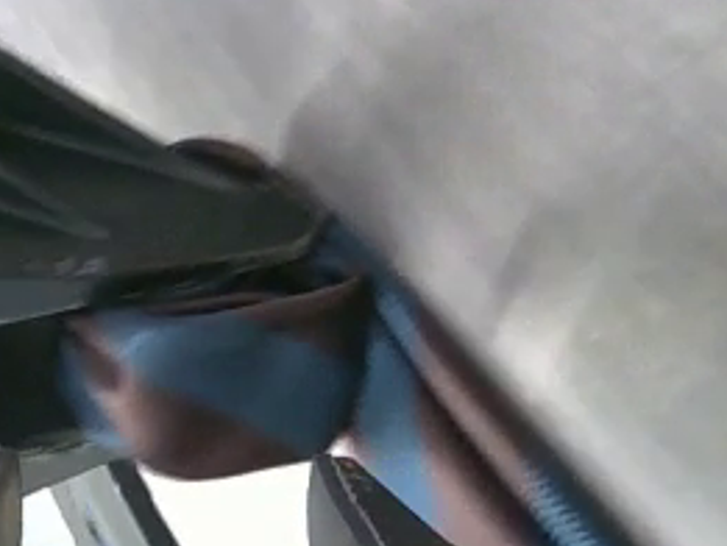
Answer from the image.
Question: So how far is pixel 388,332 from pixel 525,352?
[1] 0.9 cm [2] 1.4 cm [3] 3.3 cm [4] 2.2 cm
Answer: 3

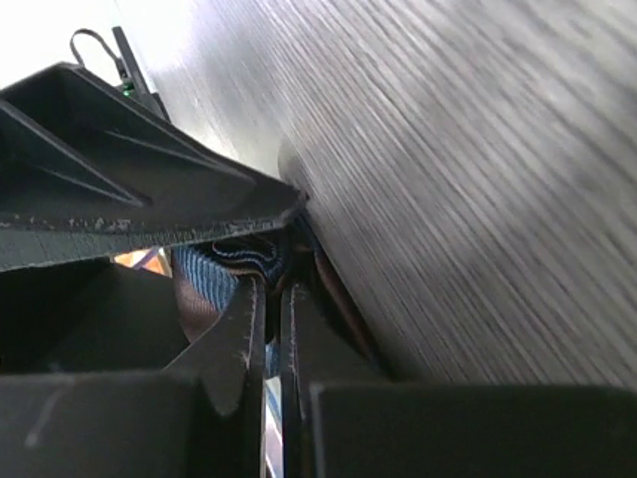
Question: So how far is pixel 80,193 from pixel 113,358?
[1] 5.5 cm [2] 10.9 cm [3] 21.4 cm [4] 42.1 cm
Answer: 1

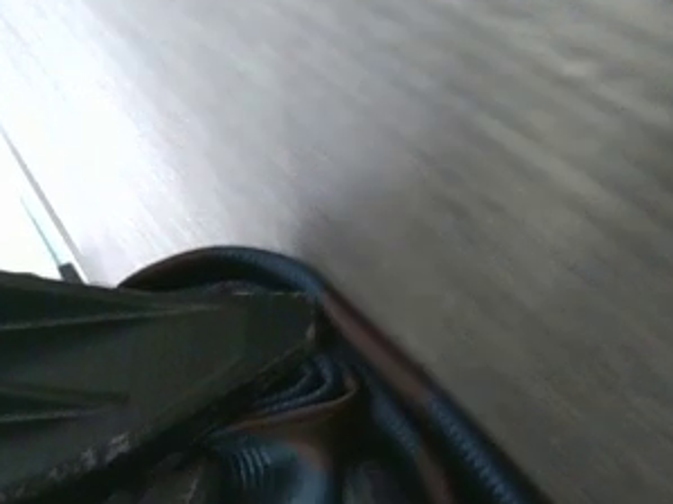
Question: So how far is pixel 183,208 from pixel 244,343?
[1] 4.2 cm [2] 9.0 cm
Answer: 2

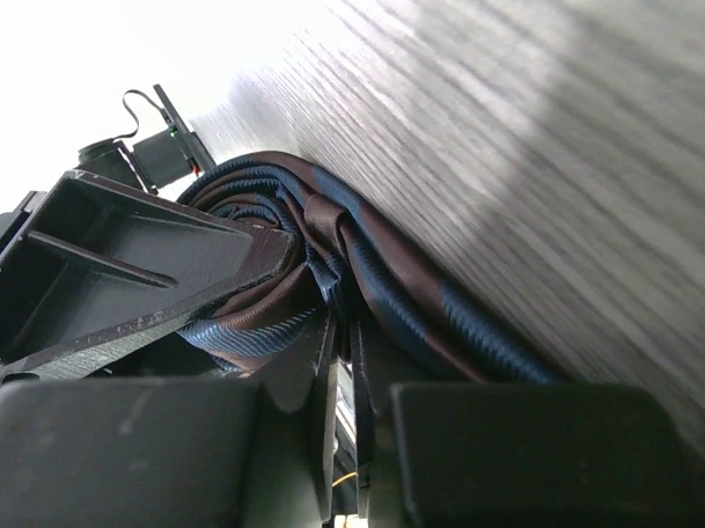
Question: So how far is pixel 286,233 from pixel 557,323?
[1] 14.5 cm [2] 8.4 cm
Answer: 2

